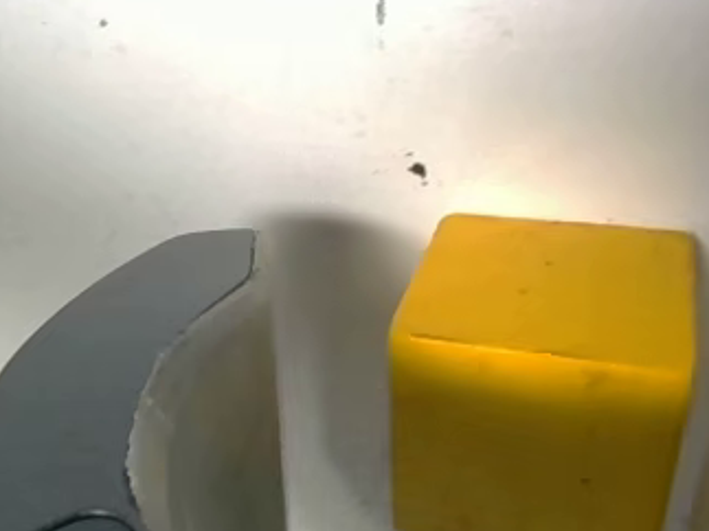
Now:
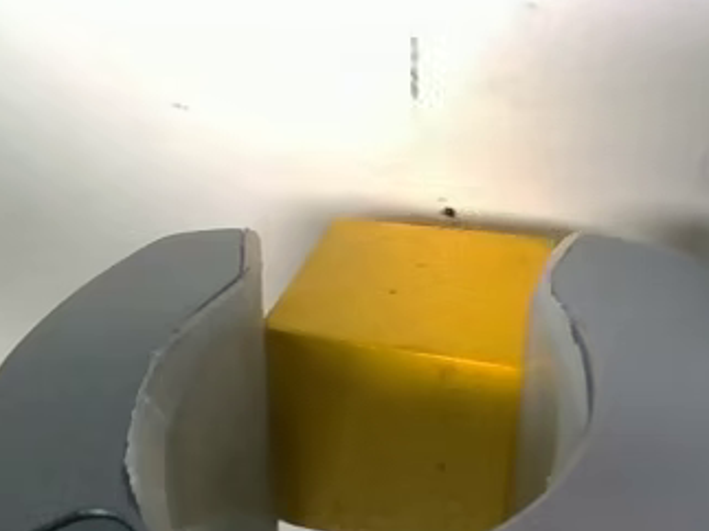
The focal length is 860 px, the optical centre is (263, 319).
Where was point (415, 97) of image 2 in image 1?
[381, 23]
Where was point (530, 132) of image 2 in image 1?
[521, 74]
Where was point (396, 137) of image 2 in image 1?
[358, 73]
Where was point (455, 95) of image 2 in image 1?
[431, 23]
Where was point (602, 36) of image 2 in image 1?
out of view
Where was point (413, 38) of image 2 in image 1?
out of view
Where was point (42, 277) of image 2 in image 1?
out of view
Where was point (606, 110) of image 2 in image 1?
[619, 50]
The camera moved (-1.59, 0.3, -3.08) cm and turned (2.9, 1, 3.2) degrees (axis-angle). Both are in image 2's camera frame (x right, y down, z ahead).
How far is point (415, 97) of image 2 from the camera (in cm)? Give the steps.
Same point in image 1: (381, 23)
Lens distortion: small
Without the rotation = (381, 23) rotated by (-2.9, -1, -3.2) degrees = (349, 66)
Shift in x = 349 − 415 = -66 px
Pixels from centre = 349 − 263 = 86 px
Depth = (focal length × move right − pixels from centre × move ahead) ÷ shift = (860 × (-1.59) − 86 × (-3.08)) ÷ (-66) = (-1367.4 − (-264.88)) ÷ (-66) = -1102.52 ÷ (-66) = 16.7 cm
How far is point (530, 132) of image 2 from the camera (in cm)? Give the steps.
Same point in image 1: (521, 74)
Lens distortion: small
Without the rotation = (521, 74) rotated by (-2.9, -1, -3.2) degrees = (489, 108)
Shift in x = 489 − 530 = -41 px
Pixels from centre = 489 − 263 = 226 px
Depth = (focal length × move right − pixels from centre × move ahead) ÷ shift = (860 × (-1.59) − 226 × (-3.08)) ÷ (-41) = (-1367.4 − (-696.08)) ÷ (-41) = -671.32 ÷ (-41) = 16.4 cm
